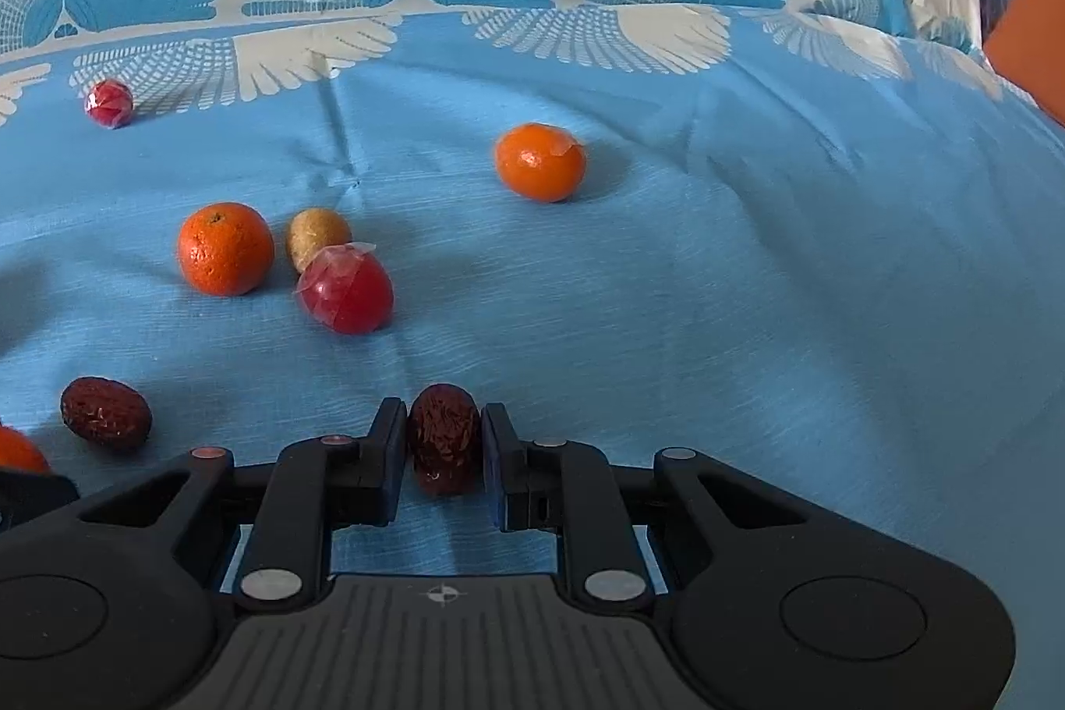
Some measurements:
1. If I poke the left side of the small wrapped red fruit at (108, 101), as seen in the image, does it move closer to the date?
Yes
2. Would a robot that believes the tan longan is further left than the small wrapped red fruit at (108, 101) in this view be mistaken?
Yes
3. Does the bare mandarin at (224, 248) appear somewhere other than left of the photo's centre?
No
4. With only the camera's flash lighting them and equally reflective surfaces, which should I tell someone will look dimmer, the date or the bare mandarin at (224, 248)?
The bare mandarin
